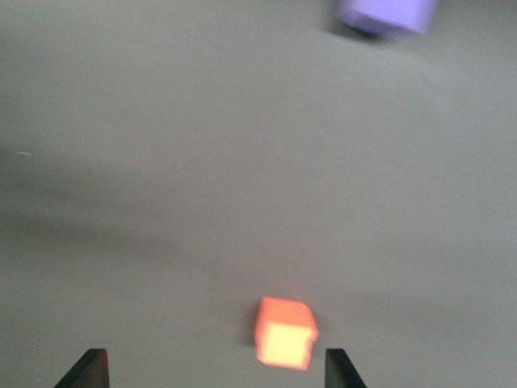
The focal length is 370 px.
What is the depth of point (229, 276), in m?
0.514
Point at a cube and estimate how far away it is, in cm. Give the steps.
Pixel: (285, 330)
Edges: (281, 366), (291, 301)
Apparent span = sqrt((291 - 281)**2 + (366 - 301)**2) = 66 px
Real span ~ 8.9 cm
Depth = focal length * real span / apparent span = 370 * 8.9 / 66 = 49.9 cm
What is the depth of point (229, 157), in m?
0.456
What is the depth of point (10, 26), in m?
0.403
